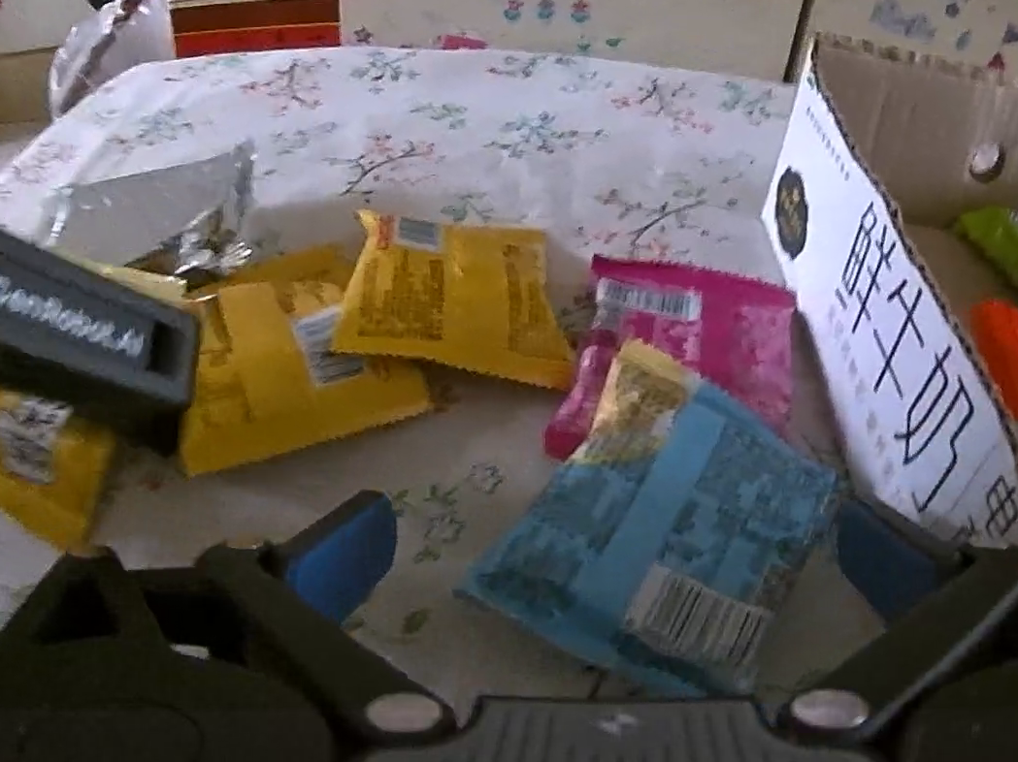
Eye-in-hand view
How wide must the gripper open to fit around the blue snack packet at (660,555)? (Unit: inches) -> I'd say 2.3 inches.
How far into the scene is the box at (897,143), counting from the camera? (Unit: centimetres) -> It's roughly 27.1 centimetres from the lens.
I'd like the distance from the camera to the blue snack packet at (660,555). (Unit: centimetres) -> Roughly 15.4 centimetres.
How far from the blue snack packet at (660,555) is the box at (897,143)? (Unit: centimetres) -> Around 20.1 centimetres, point to point.
